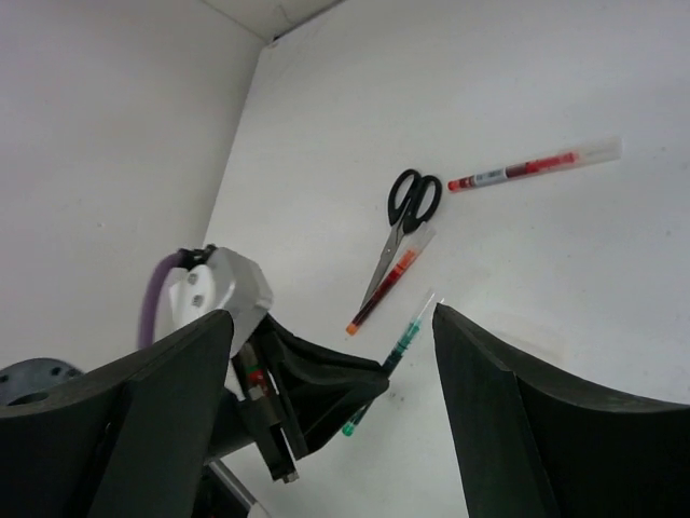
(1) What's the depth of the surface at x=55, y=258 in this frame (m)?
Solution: ~0.695 m
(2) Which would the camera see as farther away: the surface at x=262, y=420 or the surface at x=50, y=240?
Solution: The surface at x=50, y=240
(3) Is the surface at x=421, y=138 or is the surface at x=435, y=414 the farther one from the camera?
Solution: The surface at x=421, y=138
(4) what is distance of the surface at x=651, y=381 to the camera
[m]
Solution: ~0.252 m
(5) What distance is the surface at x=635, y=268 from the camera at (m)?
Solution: ~0.273 m
